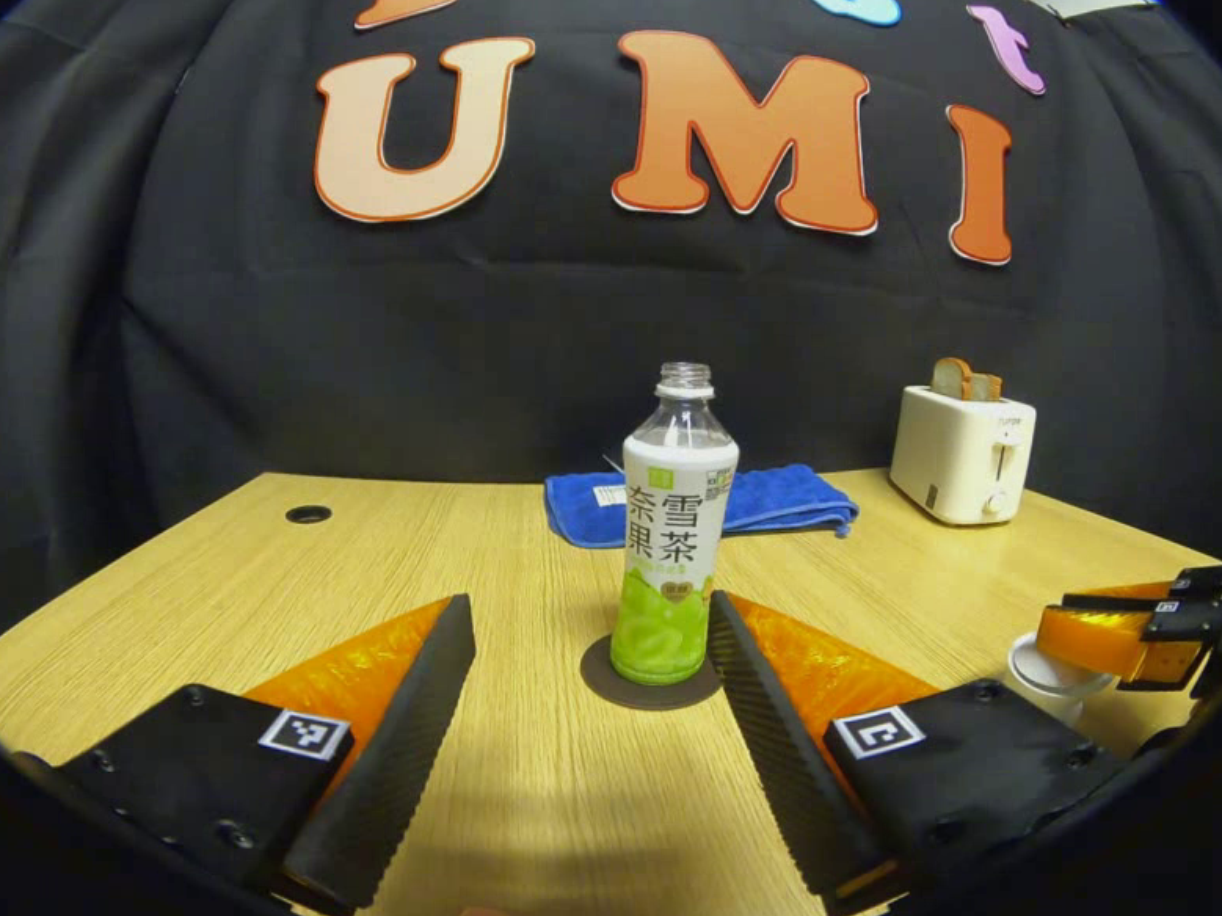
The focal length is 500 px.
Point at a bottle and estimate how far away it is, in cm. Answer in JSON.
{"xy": [680, 465], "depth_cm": 8.6}
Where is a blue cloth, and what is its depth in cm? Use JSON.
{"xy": [783, 499], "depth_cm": 19.2}
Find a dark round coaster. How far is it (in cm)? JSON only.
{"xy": [623, 692], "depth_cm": 9.1}
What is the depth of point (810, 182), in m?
0.211
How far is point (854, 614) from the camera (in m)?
0.120
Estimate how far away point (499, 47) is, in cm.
19.4
